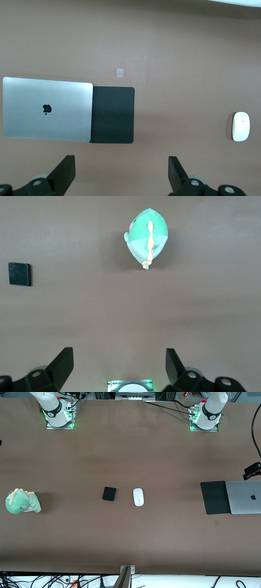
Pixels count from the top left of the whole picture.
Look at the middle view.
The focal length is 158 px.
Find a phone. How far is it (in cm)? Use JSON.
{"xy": [20, 274], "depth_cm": 57.8}
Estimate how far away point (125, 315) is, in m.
0.617
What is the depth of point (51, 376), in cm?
11.3
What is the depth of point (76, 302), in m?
0.611
